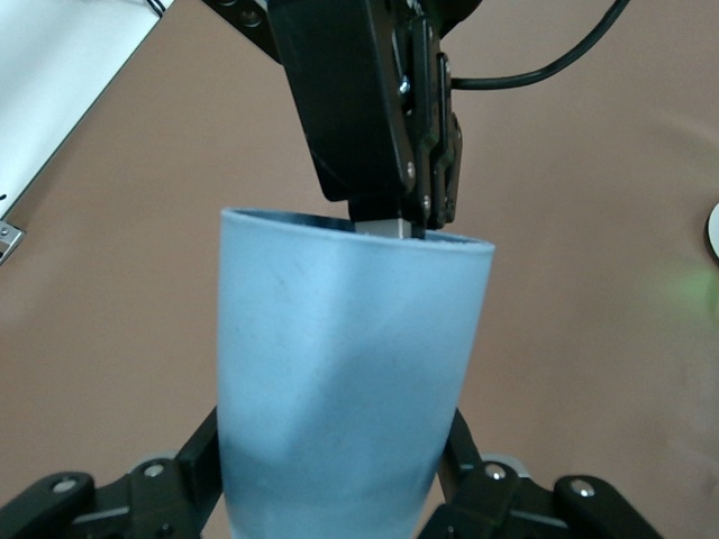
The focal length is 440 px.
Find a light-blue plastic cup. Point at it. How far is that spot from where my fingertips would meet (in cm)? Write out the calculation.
Where the fingertips would meet: at (335, 438), depth ≈ 16.4 cm
Light-blue plastic cup: at (345, 331), depth ≈ 10.0 cm
Forward = object depth - fingertip depth = 10.0 - 16.4 = -6.4 cm
Right of the fingertips ≈ 0.6 cm
Down from the fingertips ≈ -4.9 cm
Distance = √(forward² + right² + down²) = √((-6.4)² + 0.6² + (-4.9)²) = 8.1 cm
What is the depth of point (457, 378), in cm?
12.2
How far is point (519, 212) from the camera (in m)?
0.664
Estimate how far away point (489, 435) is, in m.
0.581
